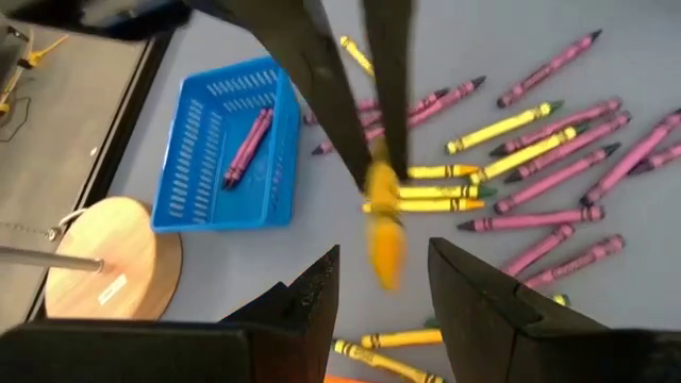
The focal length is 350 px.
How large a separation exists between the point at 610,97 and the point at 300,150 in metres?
0.25

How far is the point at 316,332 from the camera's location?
6.9 cm

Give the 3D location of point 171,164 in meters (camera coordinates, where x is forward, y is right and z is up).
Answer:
(0.306, -0.153, 0.027)

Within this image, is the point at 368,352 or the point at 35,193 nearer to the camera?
the point at 368,352

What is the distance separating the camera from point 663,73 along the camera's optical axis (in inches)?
9.43

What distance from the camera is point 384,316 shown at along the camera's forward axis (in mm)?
253

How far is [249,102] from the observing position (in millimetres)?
348

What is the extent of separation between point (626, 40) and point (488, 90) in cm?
10.1

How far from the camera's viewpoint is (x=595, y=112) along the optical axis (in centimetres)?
24.1

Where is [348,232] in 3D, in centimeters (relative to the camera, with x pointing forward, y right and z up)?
(28.3, 0.4, -3.1)

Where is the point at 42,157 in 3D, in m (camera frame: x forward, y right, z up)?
(1.938, -1.716, 0.209)

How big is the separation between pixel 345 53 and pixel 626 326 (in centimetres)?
30.9

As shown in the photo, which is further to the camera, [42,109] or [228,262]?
[42,109]

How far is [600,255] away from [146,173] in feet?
1.40

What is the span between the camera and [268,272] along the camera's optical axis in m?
0.30

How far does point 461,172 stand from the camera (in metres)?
0.26

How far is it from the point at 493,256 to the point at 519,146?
84 mm

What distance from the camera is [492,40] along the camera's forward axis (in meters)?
0.29

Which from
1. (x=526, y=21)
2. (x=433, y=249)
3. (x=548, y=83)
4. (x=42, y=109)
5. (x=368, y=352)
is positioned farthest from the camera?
(x=42, y=109)

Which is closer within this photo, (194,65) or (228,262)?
(228,262)

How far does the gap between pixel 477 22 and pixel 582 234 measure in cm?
19.9

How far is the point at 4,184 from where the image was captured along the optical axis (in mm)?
1979

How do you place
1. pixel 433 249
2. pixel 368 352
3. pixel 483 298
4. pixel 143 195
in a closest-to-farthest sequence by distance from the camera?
1. pixel 483 298
2. pixel 433 249
3. pixel 368 352
4. pixel 143 195
